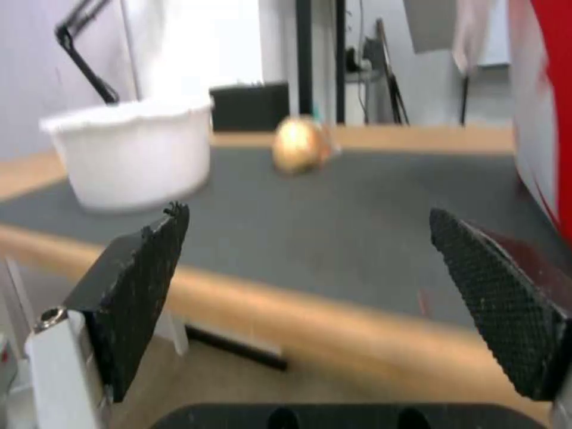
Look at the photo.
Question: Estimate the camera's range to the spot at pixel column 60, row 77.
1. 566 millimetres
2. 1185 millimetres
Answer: 2

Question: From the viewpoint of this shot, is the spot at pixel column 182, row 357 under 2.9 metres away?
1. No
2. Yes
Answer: 2

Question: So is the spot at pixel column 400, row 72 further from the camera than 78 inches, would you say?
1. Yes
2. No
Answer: 1

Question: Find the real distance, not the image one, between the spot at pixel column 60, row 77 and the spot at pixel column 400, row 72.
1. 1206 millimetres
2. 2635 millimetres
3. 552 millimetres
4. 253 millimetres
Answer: 2

